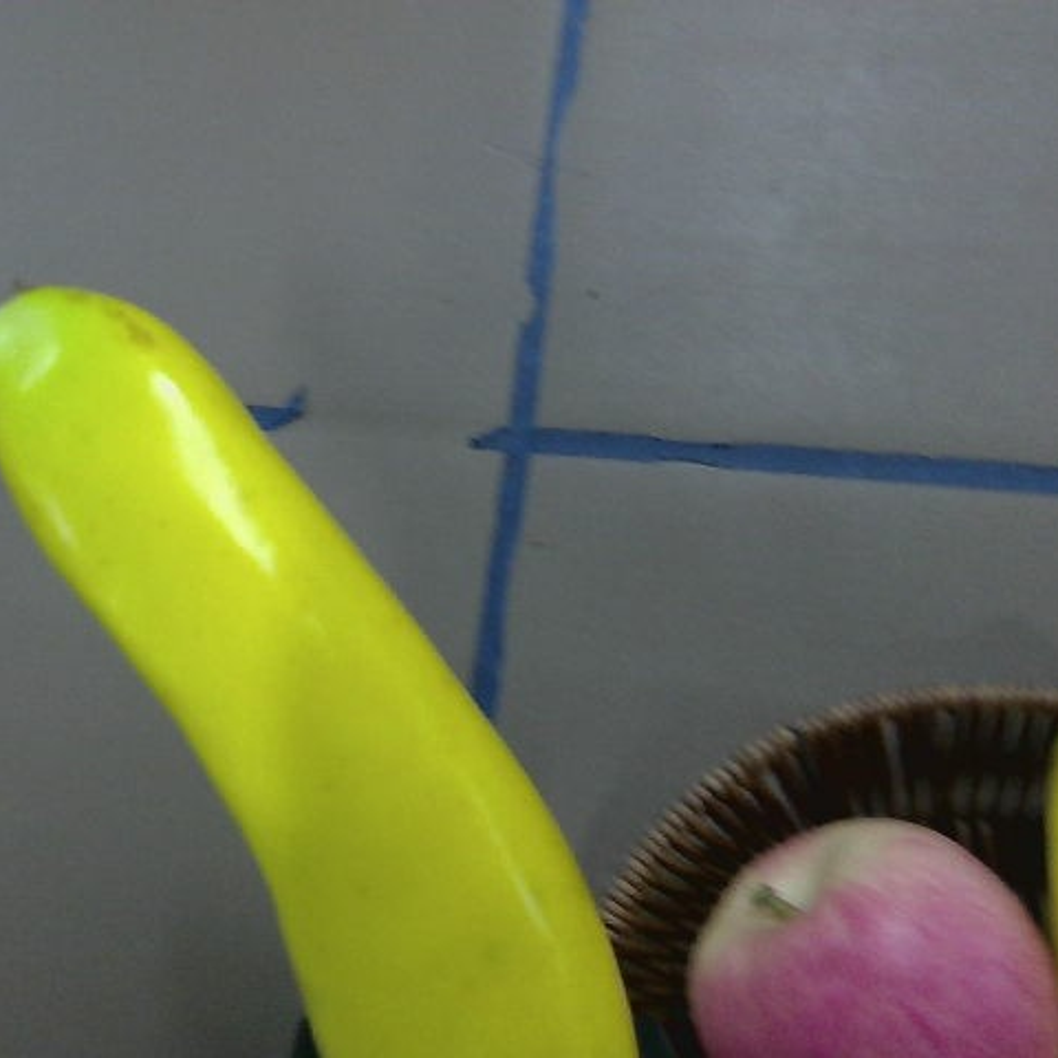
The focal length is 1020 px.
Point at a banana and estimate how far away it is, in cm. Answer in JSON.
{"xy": [430, 893], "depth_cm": 12.3}
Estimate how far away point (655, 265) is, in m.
0.373
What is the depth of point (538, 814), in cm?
13.2
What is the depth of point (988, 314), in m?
0.342
